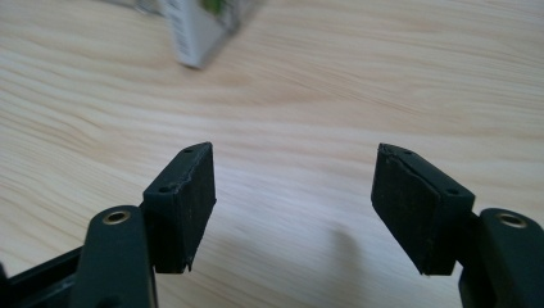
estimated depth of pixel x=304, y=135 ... 5.9 inches
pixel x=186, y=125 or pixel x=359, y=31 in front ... Pixel x=186, y=125
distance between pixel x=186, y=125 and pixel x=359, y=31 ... 5.7 inches
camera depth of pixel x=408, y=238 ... 3.2 inches
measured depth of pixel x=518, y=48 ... 7.7 inches
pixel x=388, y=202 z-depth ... 3.6 inches
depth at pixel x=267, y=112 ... 6.2 inches
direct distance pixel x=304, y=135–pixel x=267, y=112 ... 1.0 inches
